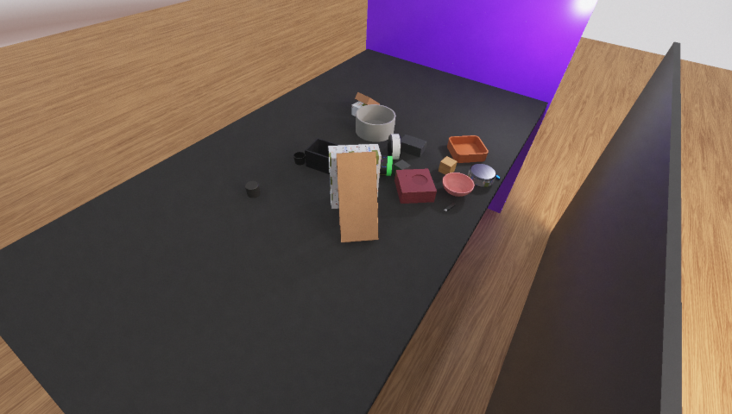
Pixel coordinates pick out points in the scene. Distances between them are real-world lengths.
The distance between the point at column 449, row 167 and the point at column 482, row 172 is 10.7 cm.
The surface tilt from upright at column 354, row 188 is 33 degrees.
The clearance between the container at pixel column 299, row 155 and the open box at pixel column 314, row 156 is 1.1 cm.
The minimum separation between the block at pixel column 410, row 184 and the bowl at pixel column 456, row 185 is 3.2 cm.
